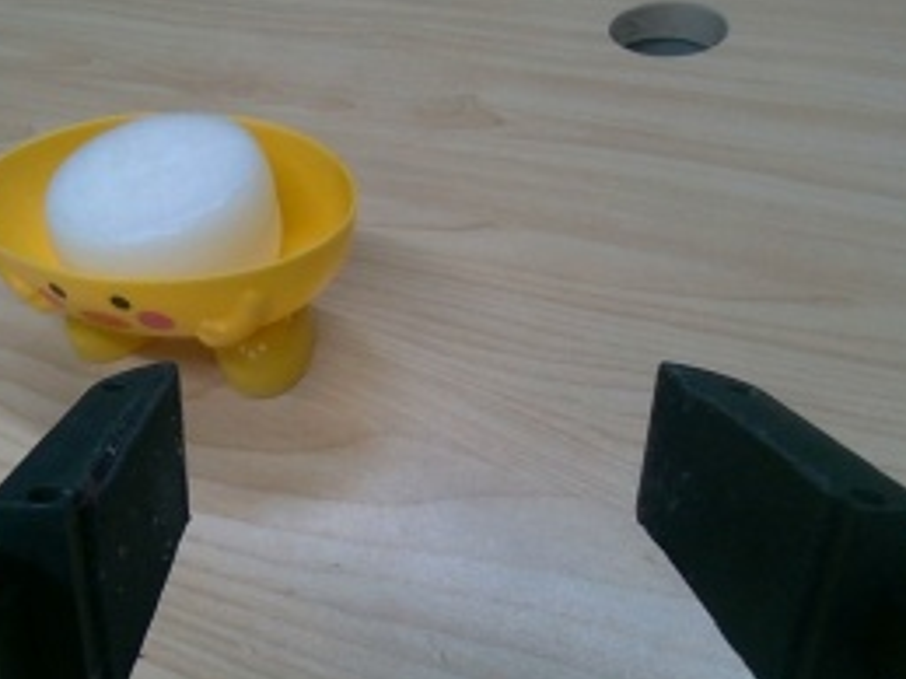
- Determine the physical width of the white ball. Tell me briefly.
- Just about 2.5 in.
- What is the depth value of the shallow yellow bowl? Tell me briefly.
- 7.8 in or so.
